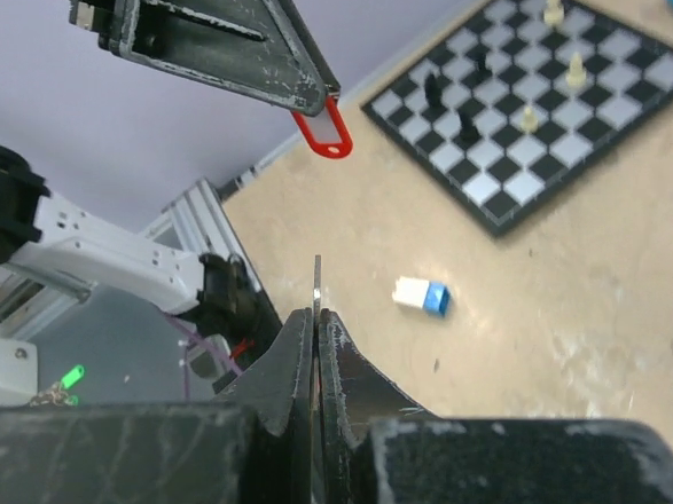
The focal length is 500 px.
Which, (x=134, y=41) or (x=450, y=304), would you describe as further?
(x=450, y=304)

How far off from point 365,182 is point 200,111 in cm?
28.9

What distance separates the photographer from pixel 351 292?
0.673 meters

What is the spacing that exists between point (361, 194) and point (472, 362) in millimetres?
292

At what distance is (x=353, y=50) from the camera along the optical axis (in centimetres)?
83.6

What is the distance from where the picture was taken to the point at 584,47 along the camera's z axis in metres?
0.664

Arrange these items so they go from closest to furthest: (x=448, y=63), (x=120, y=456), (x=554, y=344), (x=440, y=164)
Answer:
(x=120, y=456)
(x=554, y=344)
(x=440, y=164)
(x=448, y=63)

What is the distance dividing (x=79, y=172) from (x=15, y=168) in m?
0.368

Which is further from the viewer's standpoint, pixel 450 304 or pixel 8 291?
pixel 8 291

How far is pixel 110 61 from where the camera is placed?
2.202ft

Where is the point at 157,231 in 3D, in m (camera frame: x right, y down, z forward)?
(-0.317, -0.035, 0.871)

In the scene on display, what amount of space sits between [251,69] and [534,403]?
18.49 inches

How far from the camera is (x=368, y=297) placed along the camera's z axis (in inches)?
25.98

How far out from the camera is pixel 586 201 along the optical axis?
598 millimetres

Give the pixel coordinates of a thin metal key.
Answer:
(317, 283)

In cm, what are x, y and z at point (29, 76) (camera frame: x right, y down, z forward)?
(-40.6, -23.2, 64.2)

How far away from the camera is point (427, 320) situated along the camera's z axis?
0.614m

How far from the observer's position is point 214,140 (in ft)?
2.740
